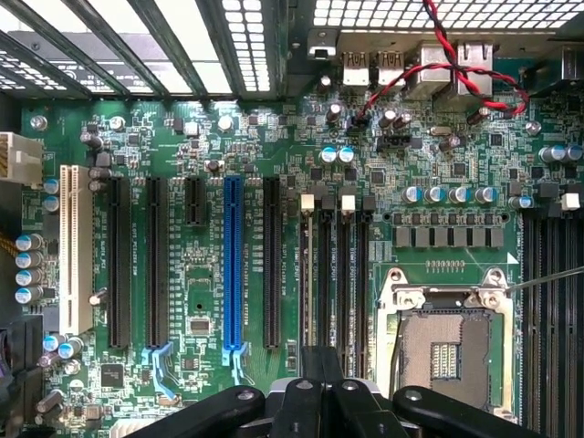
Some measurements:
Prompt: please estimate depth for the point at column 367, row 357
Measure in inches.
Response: Around 7.7 inches

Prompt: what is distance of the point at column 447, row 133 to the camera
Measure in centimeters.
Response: Around 19.6 centimeters

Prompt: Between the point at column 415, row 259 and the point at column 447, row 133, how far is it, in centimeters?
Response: Around 7.1 centimeters

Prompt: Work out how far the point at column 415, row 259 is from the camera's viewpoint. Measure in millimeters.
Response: Around 198 millimeters

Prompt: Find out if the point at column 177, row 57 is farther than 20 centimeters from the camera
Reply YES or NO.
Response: NO

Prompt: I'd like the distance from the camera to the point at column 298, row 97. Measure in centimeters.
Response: Around 19.7 centimeters

